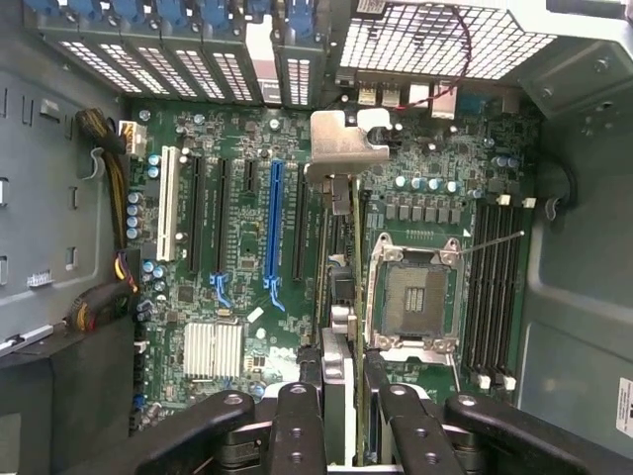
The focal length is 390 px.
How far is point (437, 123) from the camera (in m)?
0.298
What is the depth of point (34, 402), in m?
0.189
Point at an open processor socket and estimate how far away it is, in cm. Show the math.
Location: (409, 296)
Edge pixels: (409, 358), (417, 248)
Size in the image = √((417 − 409)² + (358 − 248)²) = 110 px
True size ≈ 8.7 cm
Depth = focal length × true size ÷ size in the image = 390 × 8.7 ÷ 110 = 30.8 cm
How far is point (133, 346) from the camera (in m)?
0.285
